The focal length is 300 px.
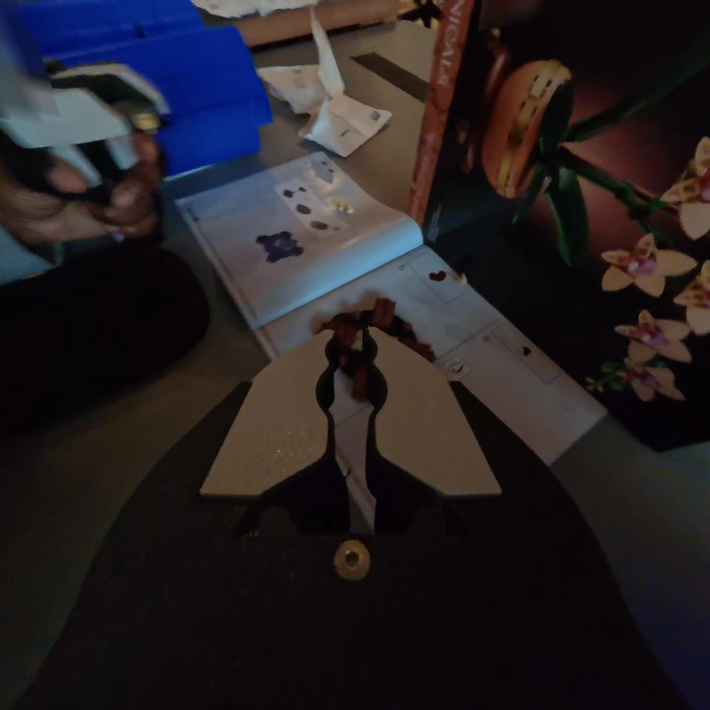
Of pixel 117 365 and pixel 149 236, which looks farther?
pixel 149 236

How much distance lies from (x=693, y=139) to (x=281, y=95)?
45.6 cm

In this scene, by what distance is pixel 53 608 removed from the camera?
15.3 centimetres

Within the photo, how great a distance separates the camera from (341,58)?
0.492 m

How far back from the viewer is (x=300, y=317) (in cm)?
24.2

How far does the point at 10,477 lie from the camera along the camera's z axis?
184 millimetres

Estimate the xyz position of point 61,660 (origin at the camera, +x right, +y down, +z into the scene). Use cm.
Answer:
(-4.2, 4.3, 4.2)

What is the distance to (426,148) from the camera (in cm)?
22.5

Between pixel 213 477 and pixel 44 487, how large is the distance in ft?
0.663

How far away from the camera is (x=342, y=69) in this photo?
473 mm

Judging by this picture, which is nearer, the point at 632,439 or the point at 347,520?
the point at 347,520

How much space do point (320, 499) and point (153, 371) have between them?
0.151m

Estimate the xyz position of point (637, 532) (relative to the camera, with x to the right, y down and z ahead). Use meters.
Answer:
(0.161, 0.102, 0.170)

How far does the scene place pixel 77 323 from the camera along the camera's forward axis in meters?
0.220

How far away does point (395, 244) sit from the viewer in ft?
0.887

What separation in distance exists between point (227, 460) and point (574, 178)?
20.2 centimetres

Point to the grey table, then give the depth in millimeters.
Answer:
[115, 442], 194 millimeters

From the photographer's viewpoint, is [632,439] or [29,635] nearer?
[29,635]
